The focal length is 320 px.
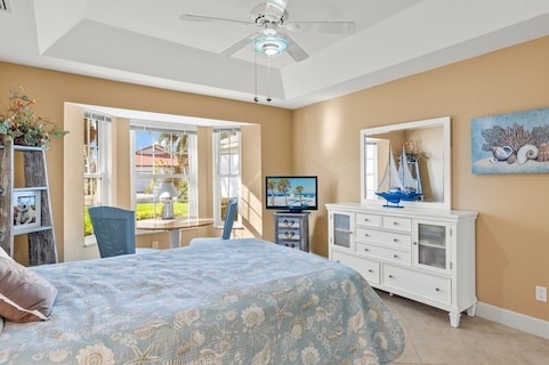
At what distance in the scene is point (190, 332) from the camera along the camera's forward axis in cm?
148

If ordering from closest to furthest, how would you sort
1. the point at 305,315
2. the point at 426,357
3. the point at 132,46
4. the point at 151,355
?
the point at 151,355 < the point at 305,315 < the point at 426,357 < the point at 132,46

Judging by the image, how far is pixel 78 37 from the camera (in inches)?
127

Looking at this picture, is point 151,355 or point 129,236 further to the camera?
point 129,236

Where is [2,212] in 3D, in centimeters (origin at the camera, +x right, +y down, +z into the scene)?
(-224, 25, 293)

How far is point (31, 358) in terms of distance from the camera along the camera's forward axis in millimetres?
1225

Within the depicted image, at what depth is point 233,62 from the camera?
4.14m

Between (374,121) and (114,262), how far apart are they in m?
3.18

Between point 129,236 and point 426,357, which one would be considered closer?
point 426,357

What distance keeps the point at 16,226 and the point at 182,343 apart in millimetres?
2510

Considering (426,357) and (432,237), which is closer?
(426,357)

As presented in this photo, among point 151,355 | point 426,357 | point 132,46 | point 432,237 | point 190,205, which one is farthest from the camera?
point 190,205

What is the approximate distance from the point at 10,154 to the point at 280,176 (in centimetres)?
315

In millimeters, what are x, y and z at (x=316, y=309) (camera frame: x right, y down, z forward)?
(248, 730, 1839)

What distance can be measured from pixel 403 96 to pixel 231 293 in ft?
9.94

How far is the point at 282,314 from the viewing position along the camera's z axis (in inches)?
68.0

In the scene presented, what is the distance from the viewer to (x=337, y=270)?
202 cm

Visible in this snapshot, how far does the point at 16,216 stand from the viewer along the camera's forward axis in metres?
3.14

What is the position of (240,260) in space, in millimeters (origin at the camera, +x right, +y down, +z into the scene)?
(-232, 554, 2322)

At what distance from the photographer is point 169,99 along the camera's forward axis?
14.3 ft

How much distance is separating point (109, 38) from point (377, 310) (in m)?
3.44

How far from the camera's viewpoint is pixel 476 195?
2.96 metres

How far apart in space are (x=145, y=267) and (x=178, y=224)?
1848 millimetres
